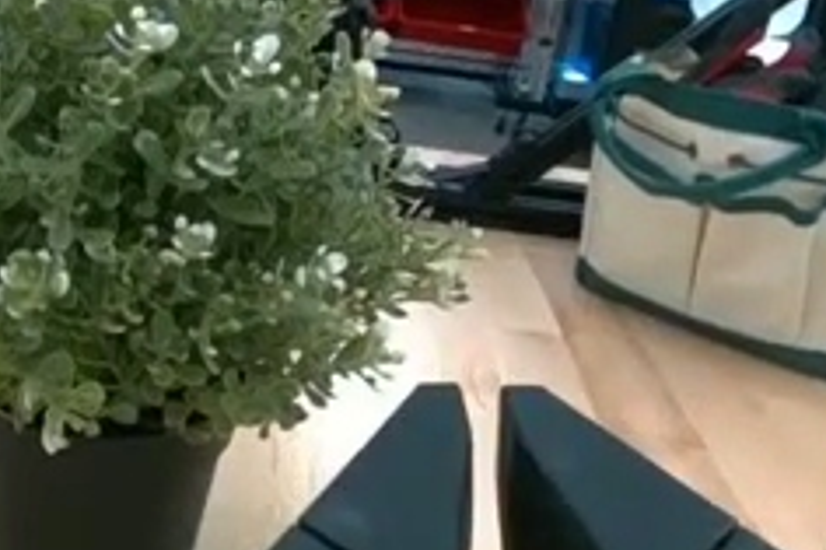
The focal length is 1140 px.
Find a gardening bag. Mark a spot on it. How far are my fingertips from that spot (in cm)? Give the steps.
Where the fingertips would meet: at (489, 446), depth ≈ 11.0 cm
Gardening bag: at (775, 208), depth ≈ 58.6 cm
Forward = object depth - fingertip depth = 58.6 - 11.0 = 47.6 cm
Right of the fingertips ≈ 19.3 cm
Down from the fingertips ≈ -4.0 cm
Distance = √(forward² + right² + down²) = √(47.6² + 19.3² + (-4.0)²) = 51.5 cm
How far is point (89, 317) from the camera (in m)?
0.256
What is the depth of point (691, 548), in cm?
7.1
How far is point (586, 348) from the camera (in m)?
0.613
